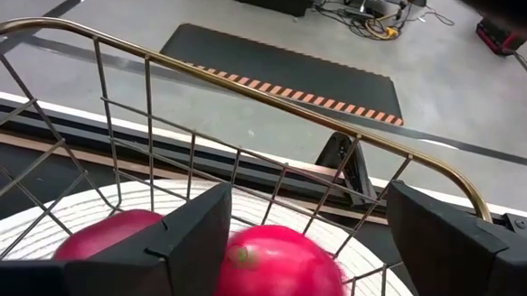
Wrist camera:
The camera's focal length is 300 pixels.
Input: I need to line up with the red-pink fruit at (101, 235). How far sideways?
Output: 9.4 centimetres to the left
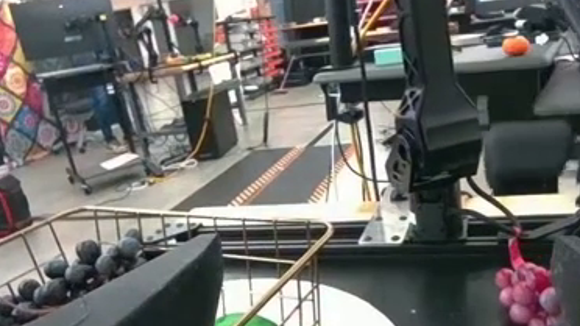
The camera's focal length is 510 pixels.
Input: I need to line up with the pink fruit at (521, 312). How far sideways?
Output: 12.5 centimetres to the right
